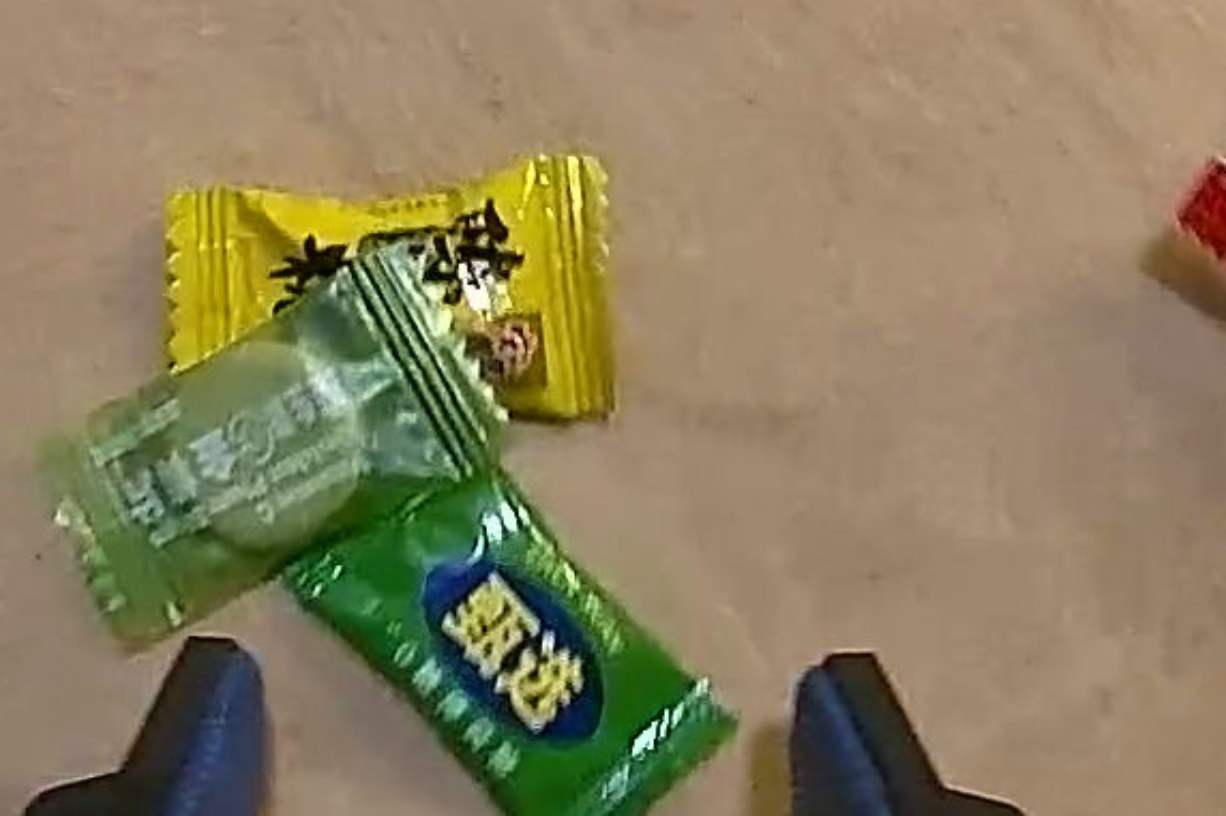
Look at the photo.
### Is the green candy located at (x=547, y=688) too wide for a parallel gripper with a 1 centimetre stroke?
yes

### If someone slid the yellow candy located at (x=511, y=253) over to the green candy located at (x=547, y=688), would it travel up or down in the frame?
down

